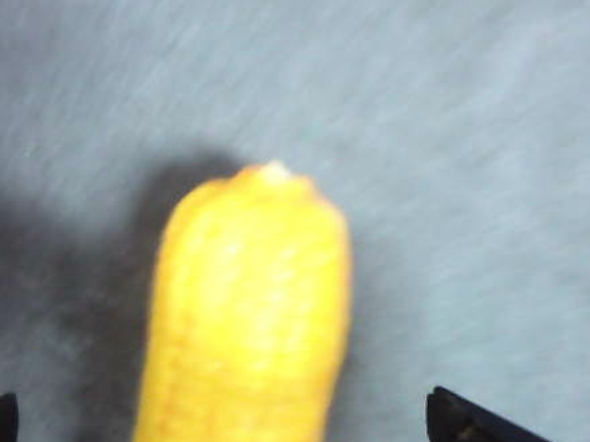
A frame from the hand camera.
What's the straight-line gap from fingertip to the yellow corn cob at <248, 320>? 3 centimeters
